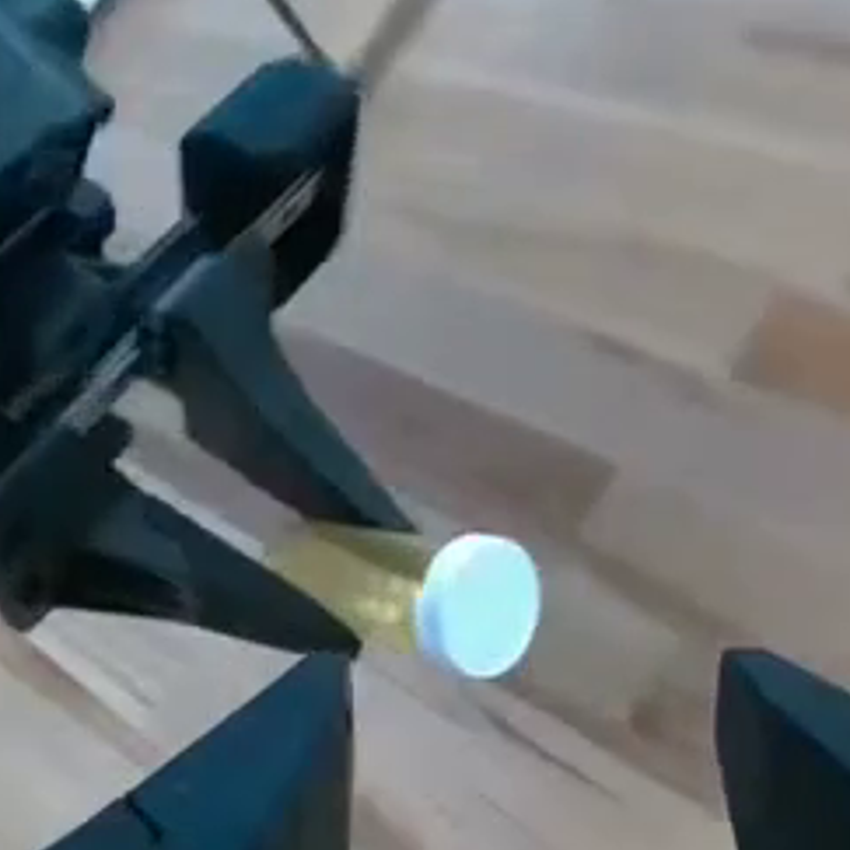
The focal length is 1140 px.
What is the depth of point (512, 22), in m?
0.51
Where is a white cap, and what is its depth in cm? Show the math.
Position in the image: (480, 582)
Edge pixels: (457, 668), (501, 539)
Size in the image = √((501 - 457)² + (668 - 539)²) = 136 px
True size ≈ 2.9 cm
Distance from the camera = focal length × true size / size in the image = 1140 × 2.9 / 136 = 24.3 cm
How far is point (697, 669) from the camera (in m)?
0.36
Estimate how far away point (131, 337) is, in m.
0.24
